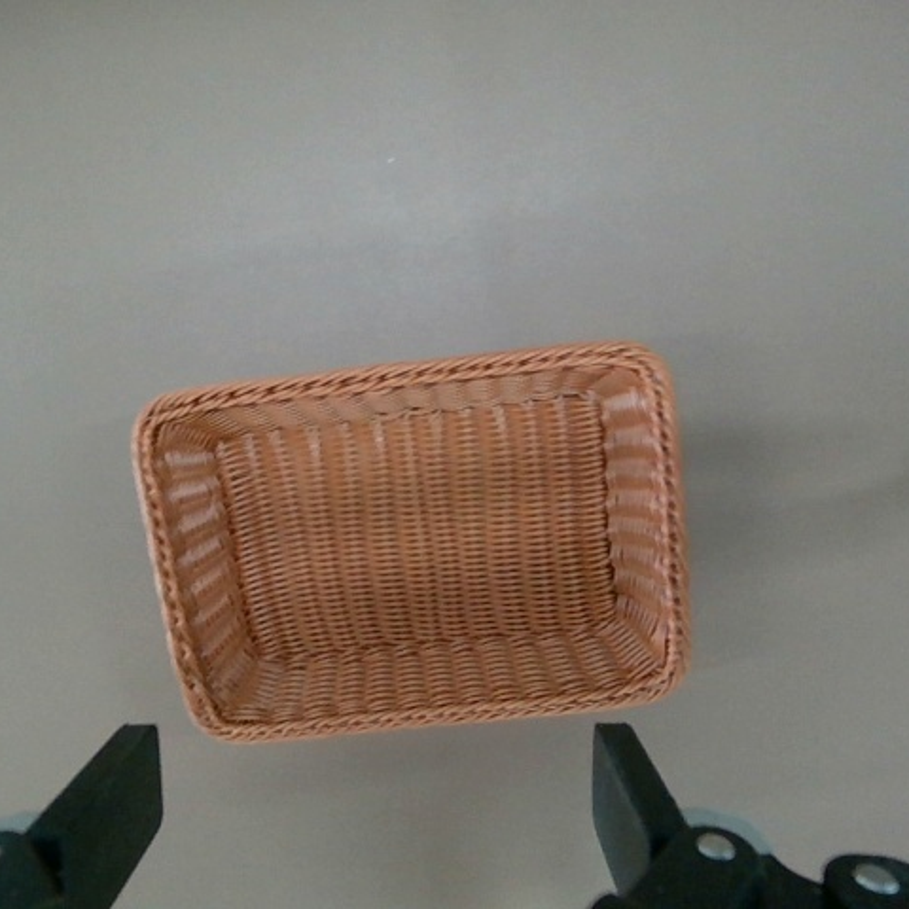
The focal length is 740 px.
Let's figure out how wide the brown basket is. (in mm) A rough figure will do. Don't use digits. two hundred forty millimetres
Figure out the length of the brown basket. (in mm) A rough figure will do. Don't use digits. three hundred forty millimetres
Tell me the distance from the viewpoint to the brown basket. (in mm) A rough figure will do. Don't use digits. five hundred thirty-two millimetres
